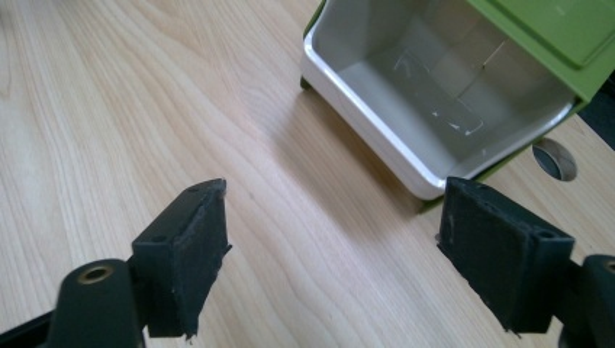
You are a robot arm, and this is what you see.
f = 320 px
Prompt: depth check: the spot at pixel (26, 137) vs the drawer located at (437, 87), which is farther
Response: It's the drawer located at (437, 87).

